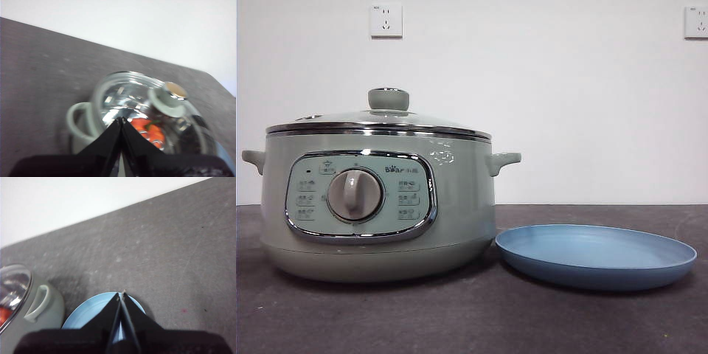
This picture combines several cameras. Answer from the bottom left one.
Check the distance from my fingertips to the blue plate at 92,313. The fingertips are 28.6 cm from the blue plate at 92,313.
